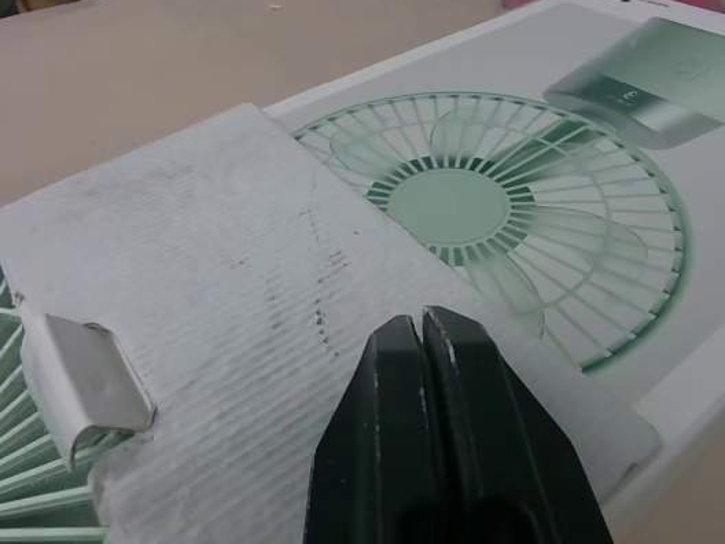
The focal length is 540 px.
[request] Is pixel column 556, row 476 further back in the scene than pixel column 500, row 206? Answer yes or no.
[reply] no
[request] Judging from the image, how far is pixel column 523, row 346 from pixel column 635, row 213? Roughly is fine.
[reply] 5 centimetres
[request] What's the difference between how far pixel column 635, row 213 is and how far pixel column 224, row 427 is from the camera? Roughly is fine.
[reply] 3 centimetres
